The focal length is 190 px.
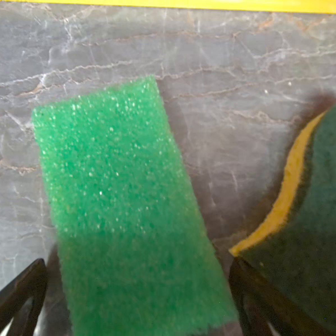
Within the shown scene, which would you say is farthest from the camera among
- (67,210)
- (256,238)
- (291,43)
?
(291,43)

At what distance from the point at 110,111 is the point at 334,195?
4.52 inches

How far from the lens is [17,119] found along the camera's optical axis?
101mm

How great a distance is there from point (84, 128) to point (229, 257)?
10.0 centimetres

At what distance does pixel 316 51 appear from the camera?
0.152m

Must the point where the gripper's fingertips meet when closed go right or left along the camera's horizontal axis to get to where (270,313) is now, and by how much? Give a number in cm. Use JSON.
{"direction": "right", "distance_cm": 5.3}

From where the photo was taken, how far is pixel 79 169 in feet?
0.273

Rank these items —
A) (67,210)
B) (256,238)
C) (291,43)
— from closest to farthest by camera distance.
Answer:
(67,210), (256,238), (291,43)

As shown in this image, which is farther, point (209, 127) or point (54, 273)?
point (209, 127)

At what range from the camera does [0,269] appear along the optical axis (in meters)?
0.086

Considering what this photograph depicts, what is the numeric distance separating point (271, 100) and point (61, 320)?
17.1 cm

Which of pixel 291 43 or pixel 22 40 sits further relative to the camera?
pixel 291 43

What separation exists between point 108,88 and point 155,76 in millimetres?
32

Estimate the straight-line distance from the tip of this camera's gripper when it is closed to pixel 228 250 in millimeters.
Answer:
53

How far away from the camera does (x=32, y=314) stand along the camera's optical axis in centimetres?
7.5

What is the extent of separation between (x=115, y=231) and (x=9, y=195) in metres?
0.067

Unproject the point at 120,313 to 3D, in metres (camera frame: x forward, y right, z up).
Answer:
(0.076, -0.020, -0.055)

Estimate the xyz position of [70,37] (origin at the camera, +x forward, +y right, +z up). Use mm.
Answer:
(118, -67, 84)

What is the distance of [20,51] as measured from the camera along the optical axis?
110mm

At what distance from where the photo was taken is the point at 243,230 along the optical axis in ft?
0.380

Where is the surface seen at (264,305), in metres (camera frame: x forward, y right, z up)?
(0.078, 0.035, -0.047)

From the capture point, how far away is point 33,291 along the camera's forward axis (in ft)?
0.247

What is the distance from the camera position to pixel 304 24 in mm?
156

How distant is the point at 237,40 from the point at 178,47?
0.043 meters

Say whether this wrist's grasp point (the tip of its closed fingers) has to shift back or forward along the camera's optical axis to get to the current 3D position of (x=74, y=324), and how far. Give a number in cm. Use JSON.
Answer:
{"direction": "back", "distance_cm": 2.1}

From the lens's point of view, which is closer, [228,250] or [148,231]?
[148,231]

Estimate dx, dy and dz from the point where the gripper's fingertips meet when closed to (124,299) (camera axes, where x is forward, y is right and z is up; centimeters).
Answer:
(-1.7, 0.0, -0.2)
